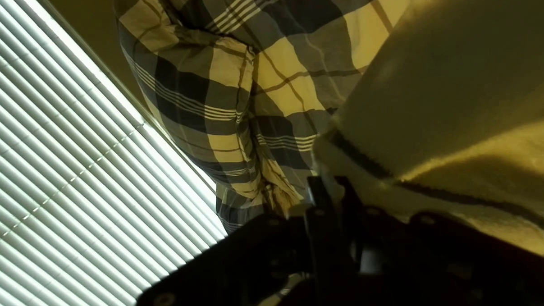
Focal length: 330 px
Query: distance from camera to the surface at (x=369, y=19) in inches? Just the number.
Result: 15.3
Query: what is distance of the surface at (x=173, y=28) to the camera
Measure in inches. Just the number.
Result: 28.3
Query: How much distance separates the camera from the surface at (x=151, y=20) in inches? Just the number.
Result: 28.7
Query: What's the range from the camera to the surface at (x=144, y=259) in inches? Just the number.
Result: 61.1
